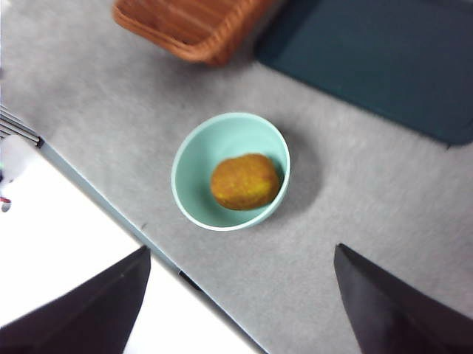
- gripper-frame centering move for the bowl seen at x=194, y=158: Left: 5.2 cm and down: 3.8 cm
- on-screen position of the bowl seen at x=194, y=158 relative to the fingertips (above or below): Above
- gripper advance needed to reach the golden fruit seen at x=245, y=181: 19.1 cm
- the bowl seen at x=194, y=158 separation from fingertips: 24.0 cm
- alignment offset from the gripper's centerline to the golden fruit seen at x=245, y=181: Right: 0.3 cm and down: 4.8 cm
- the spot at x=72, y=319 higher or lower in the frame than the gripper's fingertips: Lower
